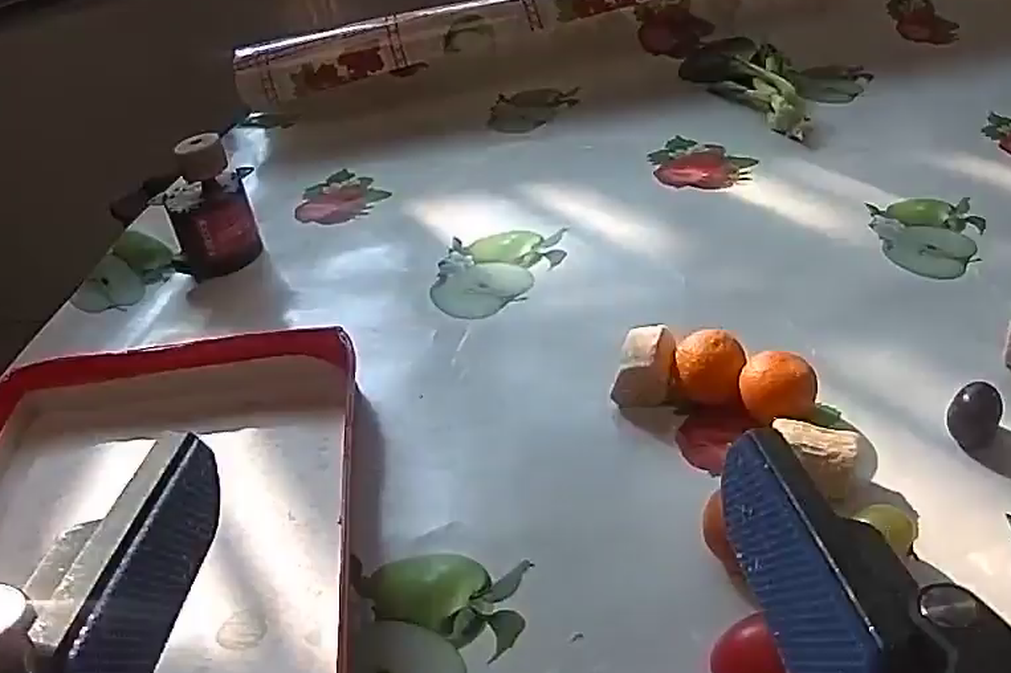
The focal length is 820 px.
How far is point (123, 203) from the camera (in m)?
1.453
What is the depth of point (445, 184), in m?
0.608
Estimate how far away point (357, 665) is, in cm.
26.7
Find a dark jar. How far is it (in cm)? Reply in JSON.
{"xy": [211, 212], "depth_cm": 53.0}
